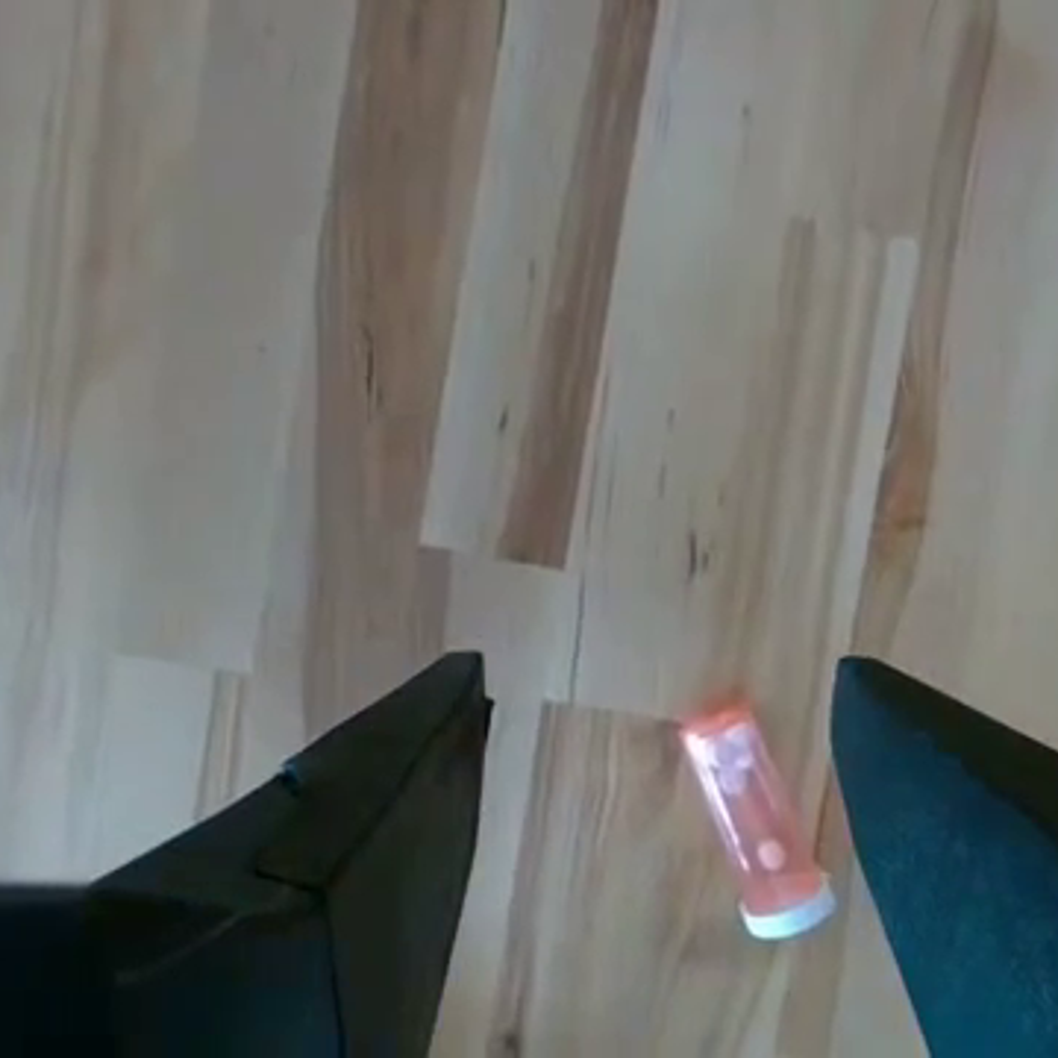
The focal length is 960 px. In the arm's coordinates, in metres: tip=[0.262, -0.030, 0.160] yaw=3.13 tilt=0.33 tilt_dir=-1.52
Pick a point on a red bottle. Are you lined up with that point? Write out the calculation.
Red bottle: at (750, 827)
Spot straight below the gripper: (641, 592)
Gap right in the image ≈ 0.033 m
Gap up in the image ≈ -0.072 m
Image right, in the arm's axes = (cos(yaw), sin(yaw)) = (cos(3.13), sin(3.13)) = (-1.000, 0.012)
Image up, in the arm's axes = (-sin(yaw), cos(yaw)) = (-0.012, -1.000)
Move = gap right * image right + gap up * image up = 0.033 * (-1.000, 0.012) + (-0.072) * (-0.012, -1.000) = (-0.032, 0.072) m
Goal = tip + move = (0.262, -0.030) + (-0.032, 0.072) = (0.230, 0.042) m
Distance to move = sqrt((-0.032)^2 + 0.072^2) = 0.079 m
Lined up (within 0.02 m)? 0.079 >= 0.02, so no
